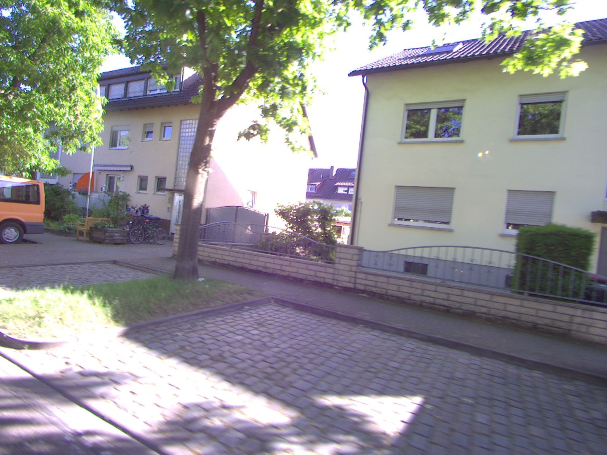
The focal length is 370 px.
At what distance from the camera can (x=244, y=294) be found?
23.0 feet

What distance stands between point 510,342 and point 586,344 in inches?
67.2

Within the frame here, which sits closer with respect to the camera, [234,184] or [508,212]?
[508,212]

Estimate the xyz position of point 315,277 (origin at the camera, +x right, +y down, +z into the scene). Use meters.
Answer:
(0.28, 1.18, 9.25)

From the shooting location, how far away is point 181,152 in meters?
18.9

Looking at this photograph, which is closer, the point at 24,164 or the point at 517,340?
the point at 517,340

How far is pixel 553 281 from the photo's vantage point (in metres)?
7.18

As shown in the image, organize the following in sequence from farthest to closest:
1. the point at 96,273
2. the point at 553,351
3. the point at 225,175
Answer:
the point at 225,175 > the point at 96,273 > the point at 553,351

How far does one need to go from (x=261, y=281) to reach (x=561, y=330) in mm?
6085

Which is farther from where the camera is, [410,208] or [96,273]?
[410,208]

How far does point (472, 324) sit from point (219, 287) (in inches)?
189

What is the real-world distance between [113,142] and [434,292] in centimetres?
2051

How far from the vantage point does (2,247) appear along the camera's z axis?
10.1m

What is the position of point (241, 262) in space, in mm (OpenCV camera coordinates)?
(-1754, 936, 10347)

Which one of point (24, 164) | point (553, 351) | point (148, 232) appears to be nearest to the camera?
point (553, 351)

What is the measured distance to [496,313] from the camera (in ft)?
24.1

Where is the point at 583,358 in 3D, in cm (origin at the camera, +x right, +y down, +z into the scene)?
(406, 184, 561)

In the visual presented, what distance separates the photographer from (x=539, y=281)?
722 centimetres

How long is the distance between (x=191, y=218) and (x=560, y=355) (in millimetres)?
6353

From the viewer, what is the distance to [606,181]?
10688mm

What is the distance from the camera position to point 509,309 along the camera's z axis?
7.26 m

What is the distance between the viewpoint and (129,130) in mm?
20928

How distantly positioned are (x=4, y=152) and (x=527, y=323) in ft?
50.6
